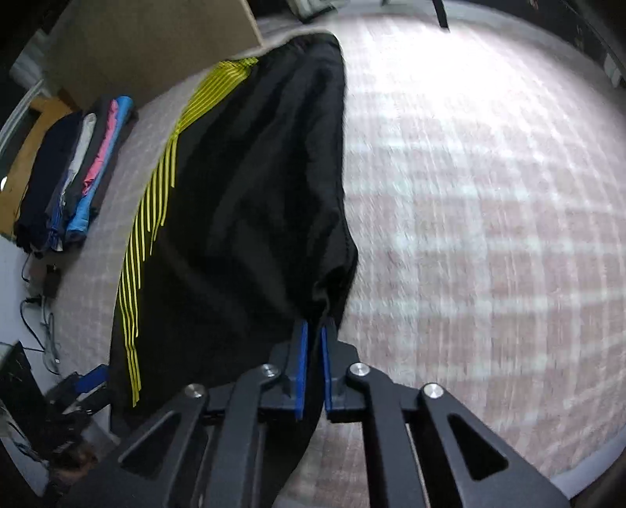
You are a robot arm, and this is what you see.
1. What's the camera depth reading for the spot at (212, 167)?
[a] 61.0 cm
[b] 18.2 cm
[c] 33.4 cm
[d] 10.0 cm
b
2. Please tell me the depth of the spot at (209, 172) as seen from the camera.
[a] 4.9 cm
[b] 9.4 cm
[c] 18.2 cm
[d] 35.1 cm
c
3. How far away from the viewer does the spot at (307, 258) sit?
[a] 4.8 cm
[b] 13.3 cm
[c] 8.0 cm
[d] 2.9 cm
b
